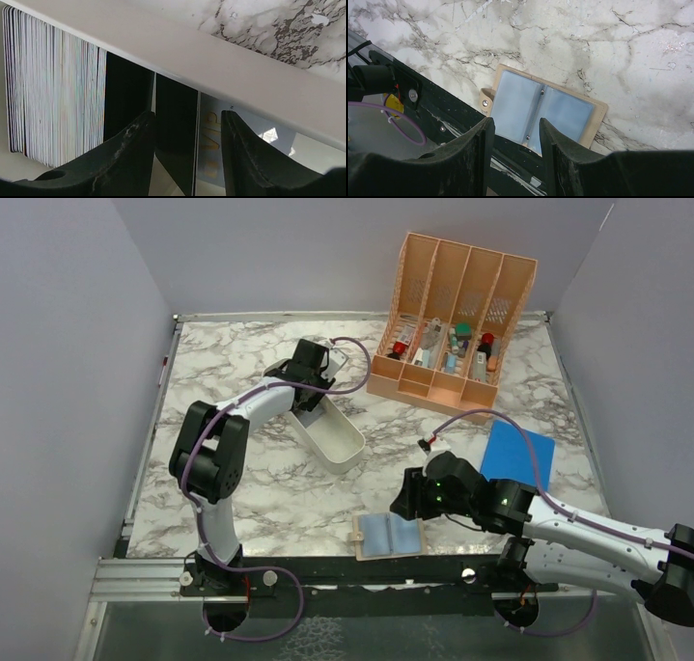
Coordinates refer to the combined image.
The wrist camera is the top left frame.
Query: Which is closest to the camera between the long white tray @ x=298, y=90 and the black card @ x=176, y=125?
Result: long white tray
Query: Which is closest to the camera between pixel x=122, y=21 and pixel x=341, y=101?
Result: pixel x=341, y=101
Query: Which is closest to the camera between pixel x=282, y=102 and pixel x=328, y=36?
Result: pixel x=282, y=102
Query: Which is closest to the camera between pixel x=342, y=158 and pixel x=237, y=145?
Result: pixel x=237, y=145
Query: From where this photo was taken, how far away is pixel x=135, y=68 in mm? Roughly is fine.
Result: 170
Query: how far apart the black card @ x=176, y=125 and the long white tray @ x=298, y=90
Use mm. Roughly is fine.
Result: 79
